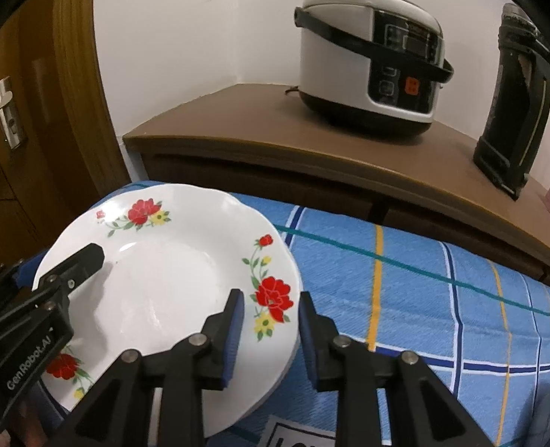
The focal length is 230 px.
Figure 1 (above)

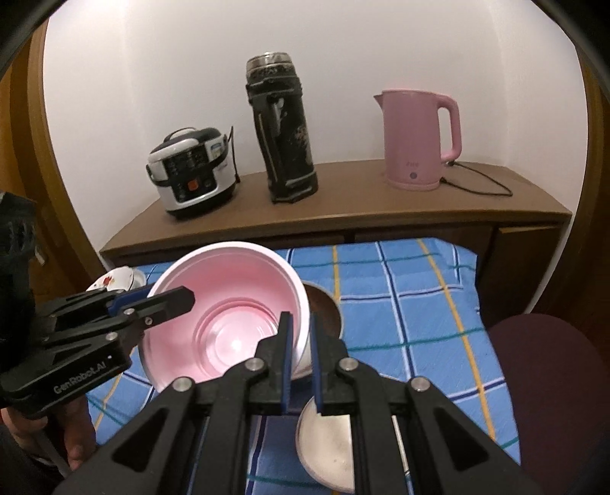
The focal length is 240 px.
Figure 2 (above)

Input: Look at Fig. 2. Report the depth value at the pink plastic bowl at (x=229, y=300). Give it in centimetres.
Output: 18.2 centimetres
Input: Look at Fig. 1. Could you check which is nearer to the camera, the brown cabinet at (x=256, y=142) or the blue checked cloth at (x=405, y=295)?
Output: The blue checked cloth
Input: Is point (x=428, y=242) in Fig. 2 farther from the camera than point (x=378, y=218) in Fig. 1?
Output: Yes
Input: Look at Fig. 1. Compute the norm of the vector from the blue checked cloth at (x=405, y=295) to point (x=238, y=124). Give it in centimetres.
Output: 26.5 centimetres
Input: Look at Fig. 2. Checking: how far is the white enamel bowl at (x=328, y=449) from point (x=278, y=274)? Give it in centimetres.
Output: 16.4 centimetres
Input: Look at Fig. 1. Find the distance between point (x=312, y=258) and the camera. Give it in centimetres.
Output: 17.6 centimetres
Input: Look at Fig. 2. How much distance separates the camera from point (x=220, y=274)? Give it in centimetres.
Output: 17.1 centimetres
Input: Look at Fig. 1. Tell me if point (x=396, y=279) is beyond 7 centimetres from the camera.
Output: Yes
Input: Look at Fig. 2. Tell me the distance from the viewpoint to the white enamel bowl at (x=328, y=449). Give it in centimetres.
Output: 15.6 centimetres
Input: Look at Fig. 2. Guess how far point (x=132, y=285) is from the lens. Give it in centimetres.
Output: 37.3 centimetres
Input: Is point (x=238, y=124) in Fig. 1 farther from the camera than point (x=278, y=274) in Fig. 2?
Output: Yes
